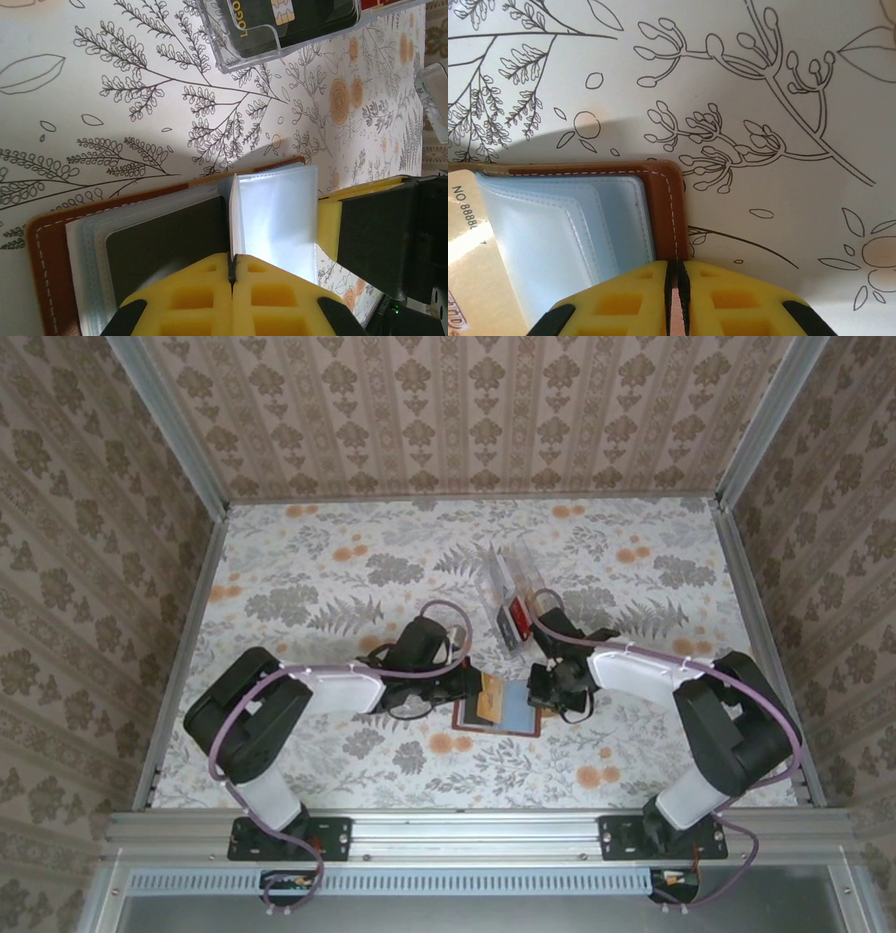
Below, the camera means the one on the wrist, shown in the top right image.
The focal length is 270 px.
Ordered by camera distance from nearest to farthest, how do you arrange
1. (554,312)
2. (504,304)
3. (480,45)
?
(554,312) < (480,45) < (504,304)

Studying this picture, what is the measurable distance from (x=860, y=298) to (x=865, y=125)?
55 mm

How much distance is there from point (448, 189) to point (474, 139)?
0.021 meters

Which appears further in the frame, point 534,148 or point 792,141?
point 534,148

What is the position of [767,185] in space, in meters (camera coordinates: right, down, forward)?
(0.026, 0.005, 0.077)

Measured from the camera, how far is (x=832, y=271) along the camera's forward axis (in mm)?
82

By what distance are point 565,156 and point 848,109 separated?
0.271 feet

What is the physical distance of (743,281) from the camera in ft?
0.238

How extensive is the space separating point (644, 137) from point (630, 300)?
0.146ft

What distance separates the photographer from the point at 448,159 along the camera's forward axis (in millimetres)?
105

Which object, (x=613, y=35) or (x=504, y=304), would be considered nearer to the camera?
(x=613, y=35)

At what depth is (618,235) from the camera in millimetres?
88

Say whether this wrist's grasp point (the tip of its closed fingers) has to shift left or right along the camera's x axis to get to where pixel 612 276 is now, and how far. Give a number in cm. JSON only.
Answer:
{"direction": "left", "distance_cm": 2.2}

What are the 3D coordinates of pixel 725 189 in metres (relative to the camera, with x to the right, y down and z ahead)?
(0.015, 0.006, 0.081)

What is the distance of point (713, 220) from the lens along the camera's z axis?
0.086 m

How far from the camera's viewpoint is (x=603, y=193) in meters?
0.084

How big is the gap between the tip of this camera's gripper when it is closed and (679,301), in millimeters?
12

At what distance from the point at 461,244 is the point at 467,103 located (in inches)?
2.13

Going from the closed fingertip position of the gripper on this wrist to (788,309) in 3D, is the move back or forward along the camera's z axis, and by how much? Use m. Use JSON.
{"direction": "back", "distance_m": 0.034}

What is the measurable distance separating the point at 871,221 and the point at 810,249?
0.059ft

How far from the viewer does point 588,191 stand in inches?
3.31

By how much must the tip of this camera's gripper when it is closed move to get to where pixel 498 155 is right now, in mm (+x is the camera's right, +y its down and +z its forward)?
(-65, -40, 4)

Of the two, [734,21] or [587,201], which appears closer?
[734,21]

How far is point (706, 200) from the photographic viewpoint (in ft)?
0.274

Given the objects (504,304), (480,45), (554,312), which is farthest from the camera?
(504,304)

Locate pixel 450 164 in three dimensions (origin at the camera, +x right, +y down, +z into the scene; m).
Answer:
(-0.084, -0.001, 0.102)

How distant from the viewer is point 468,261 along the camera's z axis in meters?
0.106
